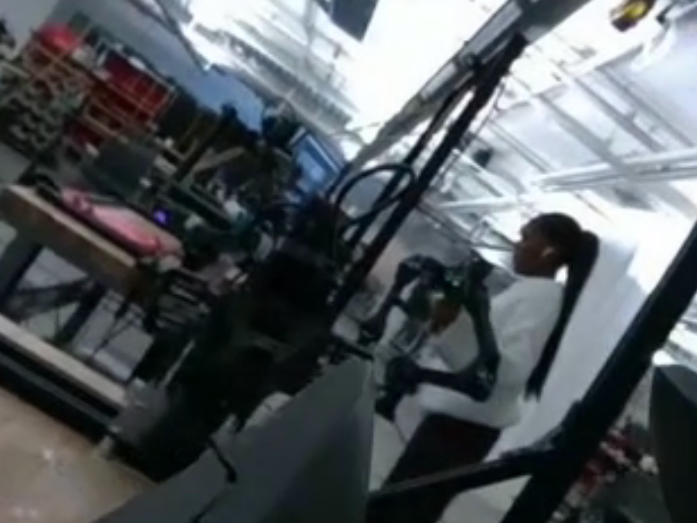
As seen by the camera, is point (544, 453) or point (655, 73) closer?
point (544, 453)

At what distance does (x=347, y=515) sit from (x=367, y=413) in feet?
0.04

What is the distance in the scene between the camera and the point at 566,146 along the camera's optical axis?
4899 millimetres

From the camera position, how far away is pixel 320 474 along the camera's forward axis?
7.5 centimetres

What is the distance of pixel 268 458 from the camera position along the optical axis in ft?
0.24

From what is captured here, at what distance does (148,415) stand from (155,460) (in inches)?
2.65

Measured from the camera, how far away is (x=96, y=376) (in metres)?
0.89

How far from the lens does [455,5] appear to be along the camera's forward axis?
4.32m

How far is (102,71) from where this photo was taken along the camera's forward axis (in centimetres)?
493.0

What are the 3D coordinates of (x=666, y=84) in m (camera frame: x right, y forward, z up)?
(1.787, 3.919, 0.997)

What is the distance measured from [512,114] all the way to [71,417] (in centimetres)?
455.3

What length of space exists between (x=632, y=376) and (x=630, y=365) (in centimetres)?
1.4

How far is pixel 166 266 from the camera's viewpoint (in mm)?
1958

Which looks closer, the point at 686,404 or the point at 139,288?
the point at 686,404

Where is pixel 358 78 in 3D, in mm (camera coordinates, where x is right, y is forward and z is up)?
(88, 5108, 1260)

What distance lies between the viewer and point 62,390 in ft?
2.58

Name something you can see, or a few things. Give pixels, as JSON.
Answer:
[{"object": "person", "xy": [535, 313]}]

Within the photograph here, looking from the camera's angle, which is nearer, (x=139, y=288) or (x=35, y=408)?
(x=35, y=408)
